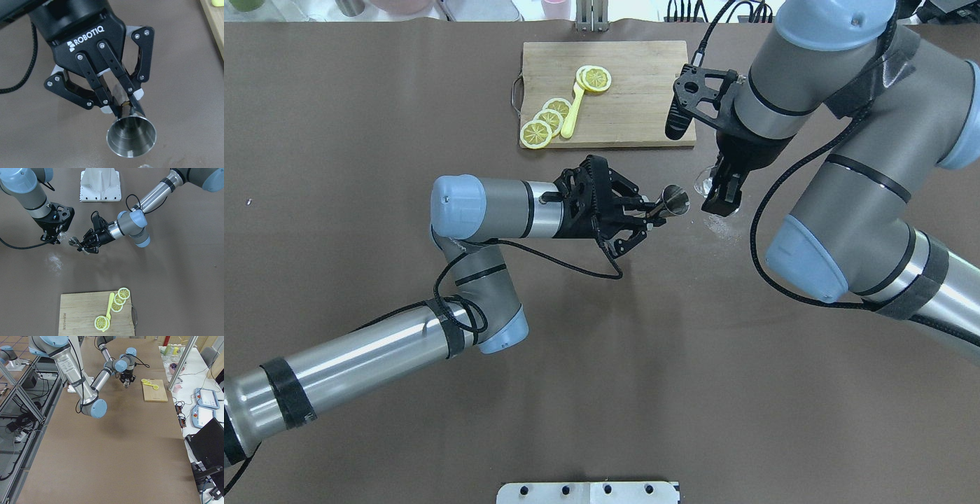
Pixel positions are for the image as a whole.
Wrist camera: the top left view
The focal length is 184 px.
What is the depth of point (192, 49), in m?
0.350
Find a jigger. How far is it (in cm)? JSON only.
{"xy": [131, 136], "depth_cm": 19.4}
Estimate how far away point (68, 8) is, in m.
0.134
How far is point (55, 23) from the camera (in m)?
0.138
